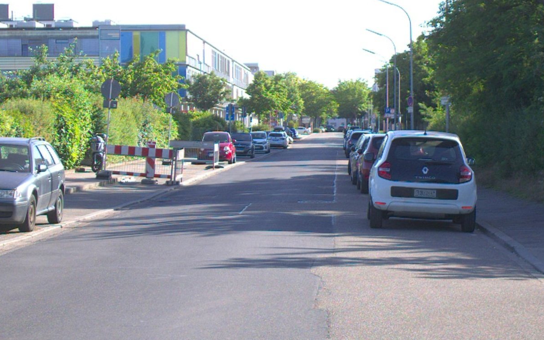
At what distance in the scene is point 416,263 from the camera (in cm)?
1862

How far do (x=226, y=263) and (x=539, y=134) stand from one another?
18612 mm

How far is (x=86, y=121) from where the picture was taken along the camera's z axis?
49217mm

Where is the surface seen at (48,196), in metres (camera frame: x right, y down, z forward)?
(-3.61, 0.43, 24.99)

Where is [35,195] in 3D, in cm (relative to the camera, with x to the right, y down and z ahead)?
(-369, 40, 2414)

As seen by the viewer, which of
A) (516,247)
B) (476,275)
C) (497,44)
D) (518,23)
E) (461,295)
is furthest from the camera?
(497,44)

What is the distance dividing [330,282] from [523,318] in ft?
9.75

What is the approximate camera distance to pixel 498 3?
39.9 meters

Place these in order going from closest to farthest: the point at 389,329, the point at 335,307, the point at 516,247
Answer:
the point at 389,329
the point at 335,307
the point at 516,247

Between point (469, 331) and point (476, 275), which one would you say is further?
point (476, 275)

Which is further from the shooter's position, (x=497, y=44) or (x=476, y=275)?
(x=497, y=44)

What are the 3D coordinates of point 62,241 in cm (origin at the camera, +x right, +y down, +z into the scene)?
(-298, 102, 2211)

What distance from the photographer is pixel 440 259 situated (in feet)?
63.0

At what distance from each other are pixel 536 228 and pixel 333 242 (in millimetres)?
5189

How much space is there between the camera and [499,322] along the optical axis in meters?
12.8

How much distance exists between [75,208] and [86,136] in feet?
59.4

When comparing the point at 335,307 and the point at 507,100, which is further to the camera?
the point at 507,100

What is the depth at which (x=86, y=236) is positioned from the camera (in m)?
23.3

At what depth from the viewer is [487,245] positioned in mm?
22104

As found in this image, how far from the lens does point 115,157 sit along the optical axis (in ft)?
167

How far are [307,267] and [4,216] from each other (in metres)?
8.05

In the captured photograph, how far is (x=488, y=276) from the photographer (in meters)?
17.3

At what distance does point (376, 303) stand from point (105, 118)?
143ft
